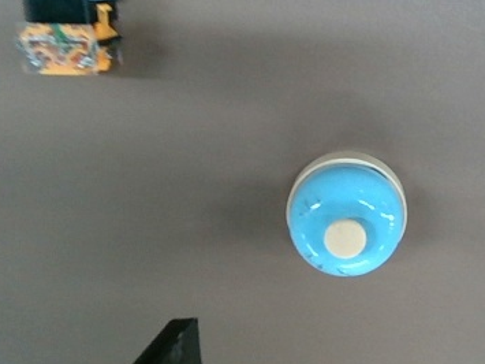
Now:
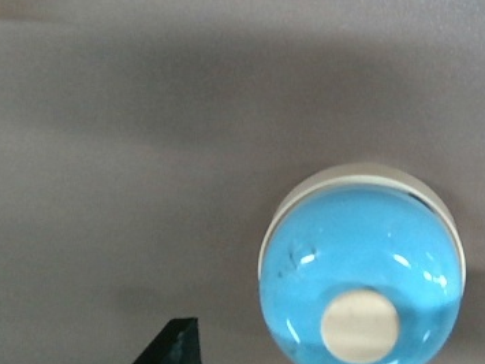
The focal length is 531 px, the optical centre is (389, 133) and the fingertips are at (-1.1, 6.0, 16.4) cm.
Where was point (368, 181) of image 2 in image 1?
[349, 162]
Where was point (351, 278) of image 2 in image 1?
[340, 215]
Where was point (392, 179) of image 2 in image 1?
[363, 160]
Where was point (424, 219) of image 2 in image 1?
[381, 183]
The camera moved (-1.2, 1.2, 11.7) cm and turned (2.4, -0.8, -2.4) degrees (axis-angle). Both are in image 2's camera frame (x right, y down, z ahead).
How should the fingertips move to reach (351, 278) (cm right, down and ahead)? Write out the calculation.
In image 1: (340, 215)
Lens distortion: small
With the camera's turn undone = (340, 215) rotated by (-2.4, 0.8, 2.4) degrees = (343, 236)
Disparity in y = 236 - 278 = -42 px
Pixels from centre = 236 - 133 = 103 px
Depth = (focal length * move down - pixels from centre * move ahead) / disparity = (531 * 1.2 - 103 * 11.7) / (-42) = (637.2 - 1205.1) / (-42) = -567.9 / (-42) = 13.5 cm
Right of the camera = (x - centre x) * depth / focal length = (351 - 389) * 13.5 / 531 = -1.0 cm
Down from the camera = (y - centre y) * depth / focal length = (278 - 133) * 13.5 / 531 = 3.7 cm
From the fingertips = (right, down, depth) - fingertips = (-1.0, 3.7, 13.5) - (-1.1, 6.0, 16.4) = (0.1, -2.3, -2.9) cm
Would closing now pinch that exact spot? no
